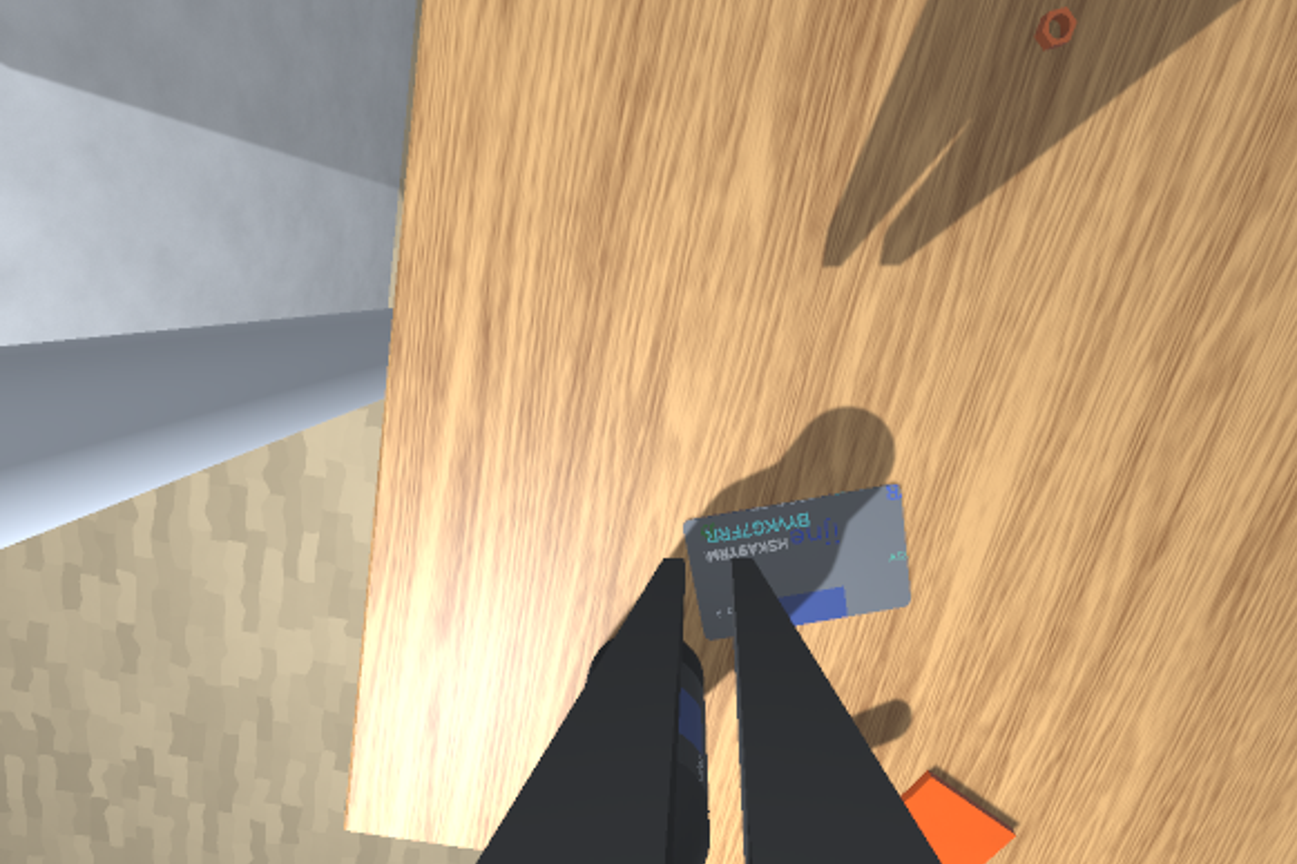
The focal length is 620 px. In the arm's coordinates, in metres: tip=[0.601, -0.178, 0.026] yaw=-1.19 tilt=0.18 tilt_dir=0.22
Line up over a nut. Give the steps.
Nut: pixel (1065, 27)
Where the gripper would land: (701, 474)
Error right in the picture ≈ 0.116 m
Error up in the picture ≈ 0.148 m
Picture right, in the arm's axes = (cos(yaw), sin(yaw)) = (cos(-1.19), sin(-1.19)) = (0.372, -0.928)
Picture up, in the arm's axes = (-sin(yaw), cos(yaw)) = (0.928, 0.372)
Move = error right × picture right + error up × picture up = 0.116 × (0.372, -0.928) + 0.148 × (0.928, 0.372) = (0.180, -0.053) m
New position = tip + move = (0.601, -0.178) + (0.180, -0.053) = (0.781, -0.231) m
Distance to move = √(0.180² + (-0.053)²) = 0.188 m
Lined up before the move (within 0.02 m)? 0.188 ≥ 0.02, so no
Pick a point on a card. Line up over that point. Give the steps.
Card: pixel (804, 557)
Where the gripper would land: (701, 474)
Error right in the picture ≈ 0.041 m
Error up in the picture ≈ -0.035 m
Picture right, in the arm's axes = (cos(yaw), sin(yaw)) = (cos(-1.19), sin(-1.19)) = (0.372, -0.928)
Picture up, in the arm's axes = (-sin(yaw), cos(yaw)) = (0.928, 0.372)
Move = error right × picture right + error up × picture up = 0.041 × (0.372, -0.928) + (-0.035) × (0.928, 0.372) = (-0.017, -0.051) m
New position = tip + move = (0.601, -0.178) + (-0.017, -0.051) = (0.584, -0.229) m
Distance to move = √((-0.017)² + (-0.051)²) = 0.054 m
Lined up before the move (within 0.02 m)? 0.054 ≥ 0.02, so no
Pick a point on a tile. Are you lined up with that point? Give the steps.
Tile: pixel (956, 827)
Where the gripper would land: (701, 474)
Error right in the picture ≈ 0.116 m
Error up in the picture ≈ -0.169 m
Picture right, in the arm's axes = (cos(yaw), sin(yaw)) = (cos(-1.19), sin(-1.19)) = (0.372, -0.928)
Picture up, in the arm's axes = (-sin(yaw), cos(yaw)) = (0.928, 0.372)
Move = error right × picture right + error up × picture up = 0.116 × (0.372, -0.928) + (-0.169) × (0.928, 0.372) = (-0.114, -0.171) m
New position = tip + move = (0.601, -0.178) + (-0.114, -0.171) = (0.487, -0.349) m
Distance to move = √((-0.114)² + (-0.171)²) = 0.206 m
Lined up (within 0.02 m)? 0.206 ≥ 0.02, so no
